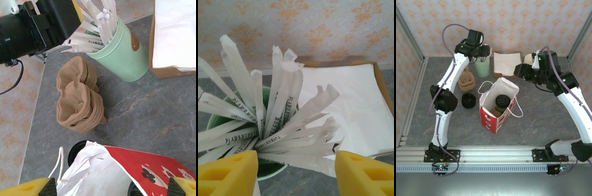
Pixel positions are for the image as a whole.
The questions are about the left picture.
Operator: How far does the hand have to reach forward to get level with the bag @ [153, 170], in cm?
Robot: 11.9cm.
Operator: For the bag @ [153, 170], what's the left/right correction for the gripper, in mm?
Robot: Probably 54mm to the right.
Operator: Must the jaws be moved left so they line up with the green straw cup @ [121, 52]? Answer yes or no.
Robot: No.
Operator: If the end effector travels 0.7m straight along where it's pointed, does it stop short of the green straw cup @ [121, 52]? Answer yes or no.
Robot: No.
